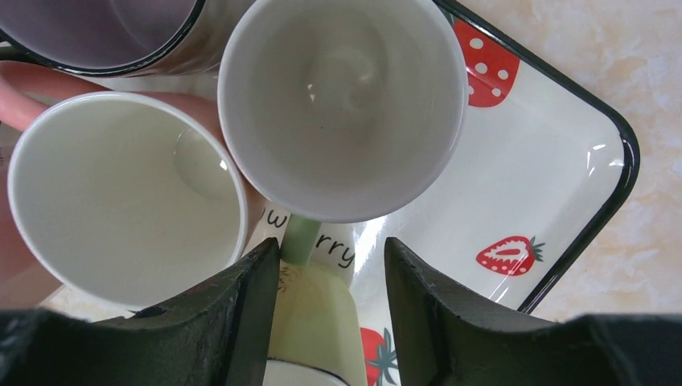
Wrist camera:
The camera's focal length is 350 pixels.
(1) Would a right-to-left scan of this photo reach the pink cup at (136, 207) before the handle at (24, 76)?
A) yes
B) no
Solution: A)
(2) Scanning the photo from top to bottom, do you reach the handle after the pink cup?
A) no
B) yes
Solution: A)
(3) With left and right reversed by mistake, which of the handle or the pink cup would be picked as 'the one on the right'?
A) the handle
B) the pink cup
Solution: A)
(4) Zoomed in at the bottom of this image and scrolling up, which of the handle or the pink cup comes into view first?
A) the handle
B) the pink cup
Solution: B)
